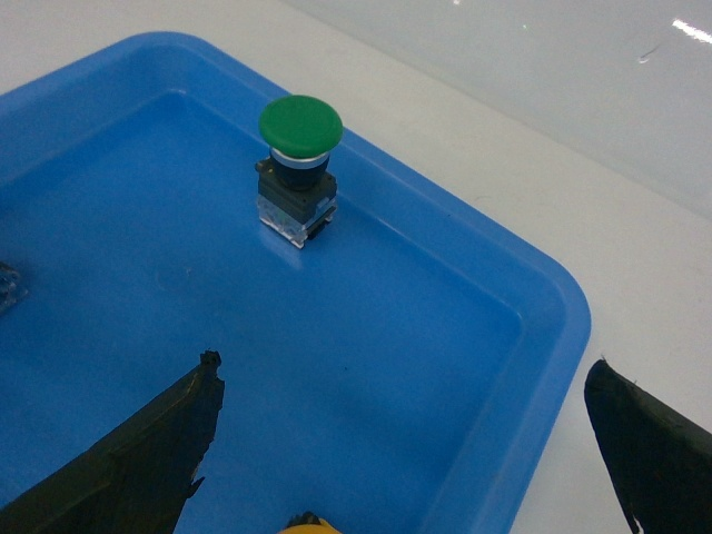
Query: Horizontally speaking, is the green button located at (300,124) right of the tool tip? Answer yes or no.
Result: no
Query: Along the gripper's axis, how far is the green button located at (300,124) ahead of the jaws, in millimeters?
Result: 131
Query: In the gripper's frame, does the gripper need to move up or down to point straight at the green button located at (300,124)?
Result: up
